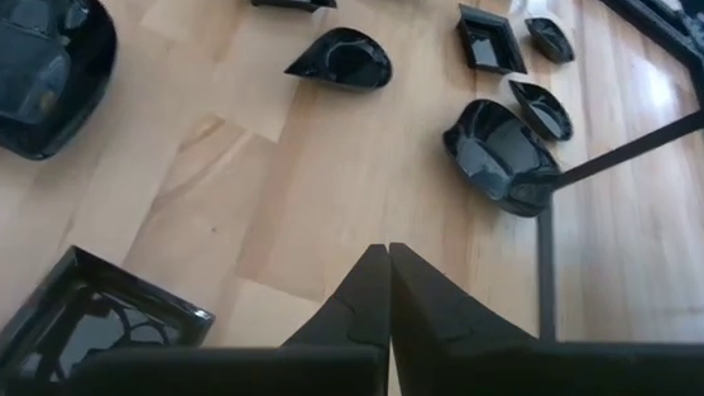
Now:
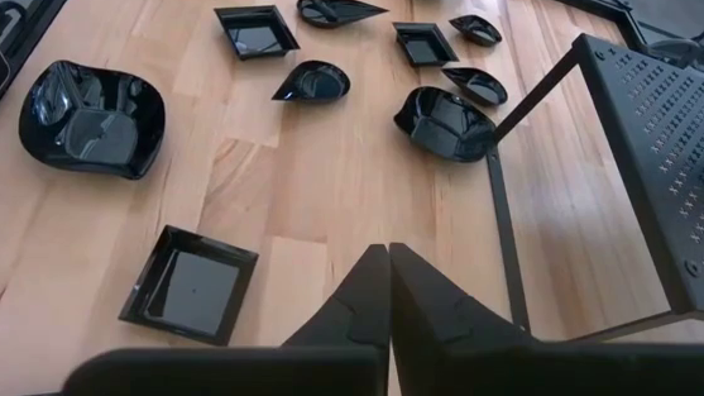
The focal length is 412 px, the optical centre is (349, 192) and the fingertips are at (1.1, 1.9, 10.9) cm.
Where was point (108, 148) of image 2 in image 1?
[11, 90]
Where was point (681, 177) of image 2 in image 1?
out of view
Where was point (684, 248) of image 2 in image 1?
out of view
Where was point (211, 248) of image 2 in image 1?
[141, 292]
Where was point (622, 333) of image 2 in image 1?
out of view
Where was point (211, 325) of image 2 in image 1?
out of view
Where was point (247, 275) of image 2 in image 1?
[195, 341]
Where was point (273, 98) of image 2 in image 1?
[287, 69]
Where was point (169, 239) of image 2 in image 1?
[76, 267]
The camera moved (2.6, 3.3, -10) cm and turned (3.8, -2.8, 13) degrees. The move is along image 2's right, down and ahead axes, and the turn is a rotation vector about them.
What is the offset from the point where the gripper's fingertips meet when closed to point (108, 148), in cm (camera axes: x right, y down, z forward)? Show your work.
In image 1: (11, 90)
Lens distortion: small
Corrected for the turn = (11, 90) rotated by (-3.8, 2.8, -13) degrees = (35, 194)
Parallax in x = 35 - 108 = -73 px
Pixels from centre = 35 - 349 = -314 px
Depth = (focal length * move right - pixels from centre * move ahead) / parallax = (412 * 2.6 - (-314) * (-10)) / (-73) = (1071.2 - 3140) / (-73) = -2068.8 / (-73) = 28.3 cm
Right of the camera ~ -16.7 cm
Down from the camera ~ -3.1 cm
From the fingertips = (right, down, depth) - fingertips = (-16.7, -3.1, 28.3) - (1.1, 1.9, 10.9) = (-17.8, -5.0, 17.4) cm
If I closed now, would that point be between the fingertips? no
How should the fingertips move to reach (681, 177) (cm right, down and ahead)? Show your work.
In image 1: out of view, so can't triangulate
Depth by eye ~ 25.5 cm
Right of the camera ~ 20.9 cm
Down from the camera ~ -1.0 cm
From the fingertips = (right, down, depth) - fingertips = (20.9, -1.0, 25.5) - (1.1, 1.9, 10.9) = (19.8, -2.9, 14.6) cm
If I closed now, would that point be between the fingertips? no
